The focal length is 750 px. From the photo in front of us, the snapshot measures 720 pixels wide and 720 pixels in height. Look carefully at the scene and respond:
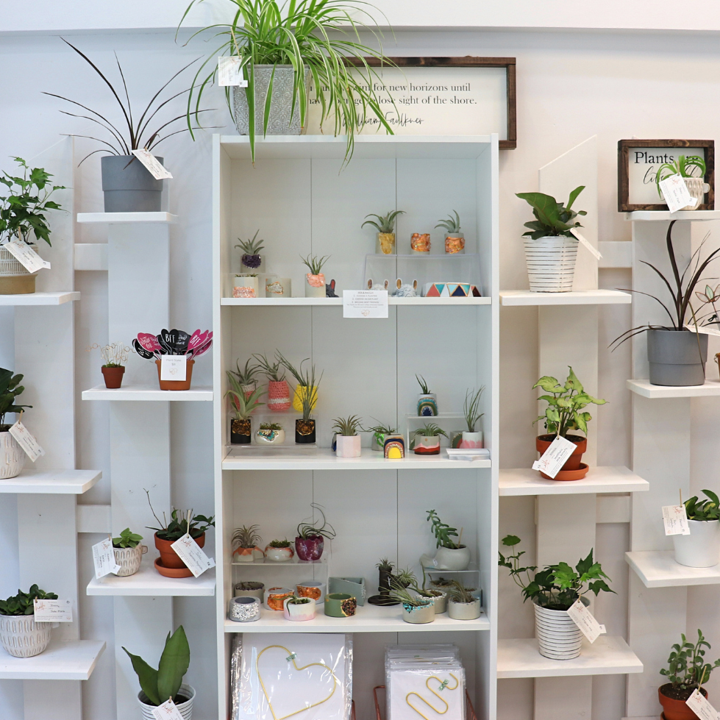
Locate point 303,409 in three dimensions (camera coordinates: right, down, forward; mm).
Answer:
(-167, 145, 2207)

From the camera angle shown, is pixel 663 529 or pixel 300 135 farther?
pixel 663 529

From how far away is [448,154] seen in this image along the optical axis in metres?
2.17

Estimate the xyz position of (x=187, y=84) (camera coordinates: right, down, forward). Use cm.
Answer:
(-52, -82, 225)

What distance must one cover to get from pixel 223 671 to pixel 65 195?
1440mm

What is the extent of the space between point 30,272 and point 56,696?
4.29 feet

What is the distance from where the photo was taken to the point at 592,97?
2281mm

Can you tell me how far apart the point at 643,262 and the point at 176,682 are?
185cm

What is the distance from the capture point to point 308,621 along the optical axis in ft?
6.82

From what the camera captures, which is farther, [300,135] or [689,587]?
[689,587]

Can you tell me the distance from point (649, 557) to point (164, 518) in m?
1.49

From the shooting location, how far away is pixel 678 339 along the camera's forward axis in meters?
2.15

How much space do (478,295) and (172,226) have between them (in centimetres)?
94

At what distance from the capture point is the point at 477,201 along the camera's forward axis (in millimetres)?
2247

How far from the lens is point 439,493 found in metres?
2.33

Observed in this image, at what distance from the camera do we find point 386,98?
2.22m

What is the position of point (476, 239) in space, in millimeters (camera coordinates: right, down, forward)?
(346, -359, 2241)

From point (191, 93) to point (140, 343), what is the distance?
702 millimetres

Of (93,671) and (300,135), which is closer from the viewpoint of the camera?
(300,135)

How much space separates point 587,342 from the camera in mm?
2284

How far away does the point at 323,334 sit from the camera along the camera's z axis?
89.8 inches
